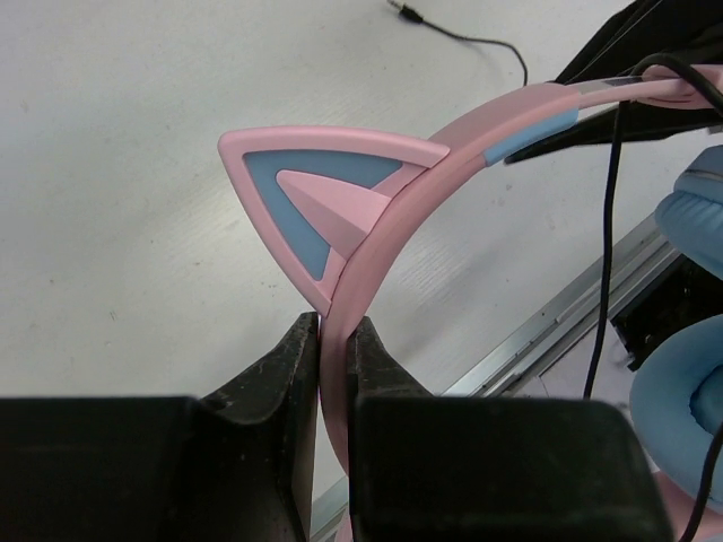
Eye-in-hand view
[request] Estimate the camera's range to the point at [428, 245].
A) 142.4 centimeters B) 72.5 centimeters C) 279.7 centimeters D) 36.9 centimeters
[reply] D) 36.9 centimeters
[request] Compute the norm of the vector from the point at [581, 216] to the point at [416, 158].
A) 54.2 centimeters B) 36.6 centimeters
[reply] B) 36.6 centimeters
[request] Answer this for the image: the point at [343, 296] closer to the camera than the point at [581, 216]?
A) Yes B) No
[reply] A) Yes
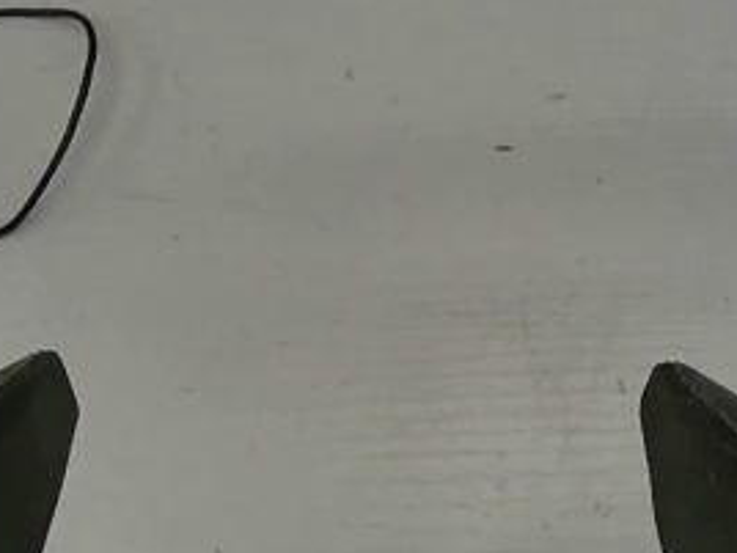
[request] Estimate the camera's range to the point at [160, 295].
A) 31.0 centimeters B) 55.6 centimeters
[reply] A) 31.0 centimeters
[request] Compute the norm of the vector from the point at [160, 295] to the point at [400, 480].
A) 8.7 centimeters B) 5.8 centimeters
[reply] A) 8.7 centimeters
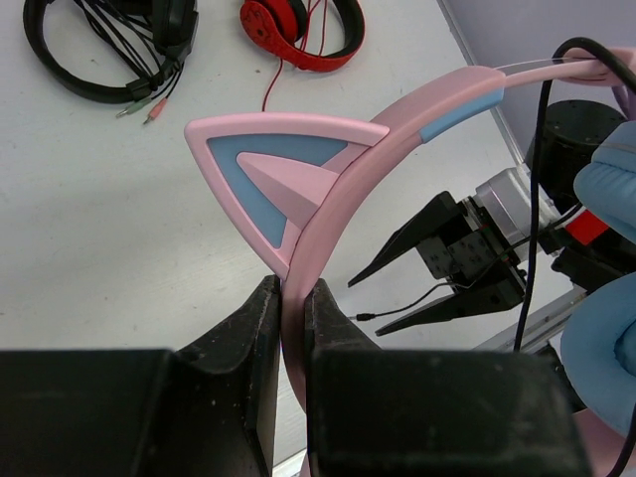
[request] Estimate the camera's range to the point at [298, 146].
A) 10.5 centimeters B) 18.4 centimeters C) 3.4 centimeters D) 6.0 centimeters
[reply] A) 10.5 centimeters
[request] Compute the norm of the vector from the point at [268, 131] to the point at [249, 406].
A) 6.6 centimeters B) 3.8 centimeters
[reply] A) 6.6 centimeters
